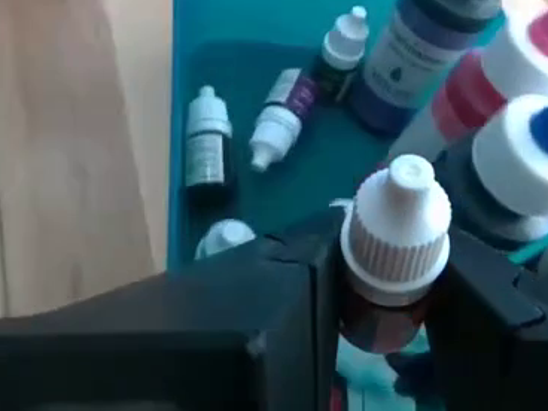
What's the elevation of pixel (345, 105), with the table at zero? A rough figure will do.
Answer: 0 inches.
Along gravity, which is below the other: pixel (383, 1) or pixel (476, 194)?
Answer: Pixel (383, 1).
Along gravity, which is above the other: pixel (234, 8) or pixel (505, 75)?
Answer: Pixel (505, 75).
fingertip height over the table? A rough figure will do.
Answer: 3 inches.
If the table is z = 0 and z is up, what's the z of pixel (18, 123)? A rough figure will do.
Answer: 0 inches.
